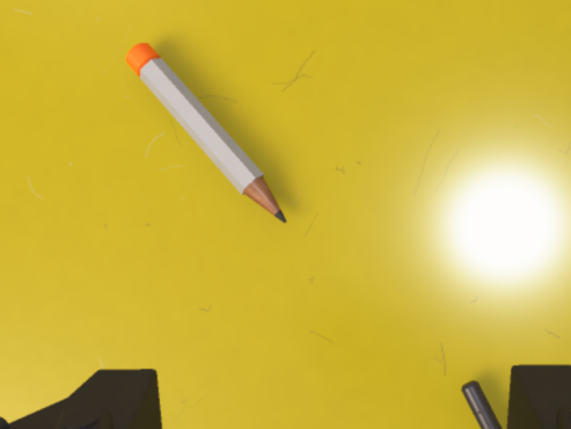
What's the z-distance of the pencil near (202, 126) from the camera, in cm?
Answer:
25.3 cm
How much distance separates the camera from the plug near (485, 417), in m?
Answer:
0.228 m
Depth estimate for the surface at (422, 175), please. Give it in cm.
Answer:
24.7 cm
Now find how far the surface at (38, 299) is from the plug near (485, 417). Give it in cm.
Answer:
16.8 cm
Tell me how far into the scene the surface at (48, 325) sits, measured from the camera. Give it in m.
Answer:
0.269 m
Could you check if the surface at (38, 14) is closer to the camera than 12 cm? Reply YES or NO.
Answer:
NO
